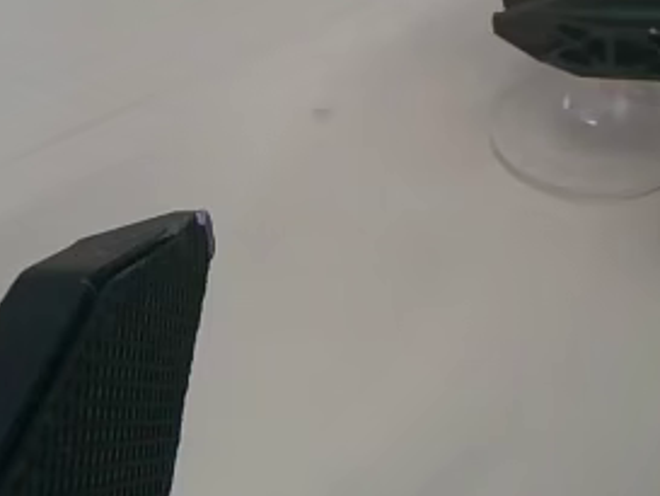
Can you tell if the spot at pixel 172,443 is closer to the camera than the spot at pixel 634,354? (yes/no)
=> Yes
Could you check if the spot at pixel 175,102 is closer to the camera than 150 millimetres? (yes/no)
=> No
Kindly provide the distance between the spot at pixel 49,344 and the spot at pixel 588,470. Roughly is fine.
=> 175 millimetres
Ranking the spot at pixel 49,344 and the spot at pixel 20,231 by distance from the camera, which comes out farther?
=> The spot at pixel 20,231
